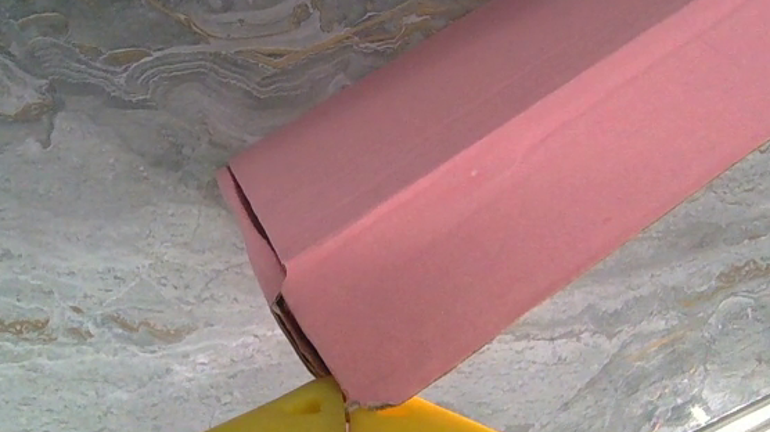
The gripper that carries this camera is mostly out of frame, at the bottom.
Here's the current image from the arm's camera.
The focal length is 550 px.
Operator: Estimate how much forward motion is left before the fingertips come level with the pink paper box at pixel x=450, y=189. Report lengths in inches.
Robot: 0.3 in.
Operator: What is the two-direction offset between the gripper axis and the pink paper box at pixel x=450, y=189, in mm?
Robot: Right 16 mm, up 38 mm.
